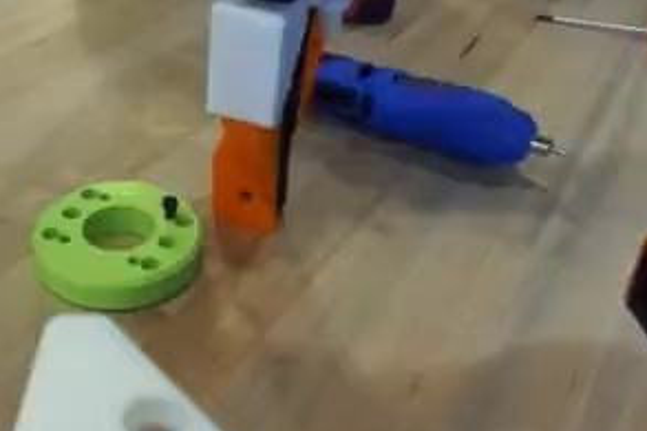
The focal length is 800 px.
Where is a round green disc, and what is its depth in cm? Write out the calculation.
Position in the image: (115, 242)
Opposite edges: (32, 245), (199, 245)
Apparent span = 199 - 32 = 167 px
Physical span ≈ 8.5 cm
Distance from the camera = focal length * physical span / apparent span = 800 * 8.5 / 167 = 40.7 cm
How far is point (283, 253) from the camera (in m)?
0.45
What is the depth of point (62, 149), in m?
0.52
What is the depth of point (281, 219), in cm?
47.0
